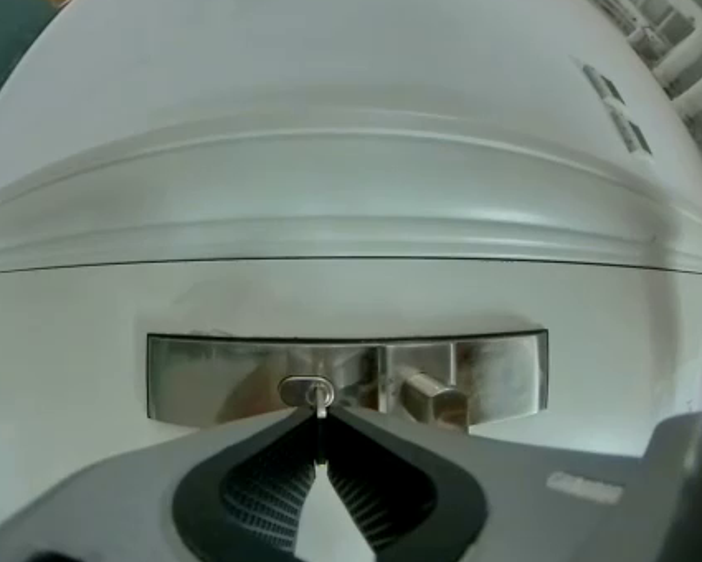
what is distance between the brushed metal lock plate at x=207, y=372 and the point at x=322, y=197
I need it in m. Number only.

0.159

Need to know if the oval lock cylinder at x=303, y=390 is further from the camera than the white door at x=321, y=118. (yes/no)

no

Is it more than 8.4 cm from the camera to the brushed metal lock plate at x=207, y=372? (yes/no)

yes

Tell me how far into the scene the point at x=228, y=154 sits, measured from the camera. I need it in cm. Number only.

17.6

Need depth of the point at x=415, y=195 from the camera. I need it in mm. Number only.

197

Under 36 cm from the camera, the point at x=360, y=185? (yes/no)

yes

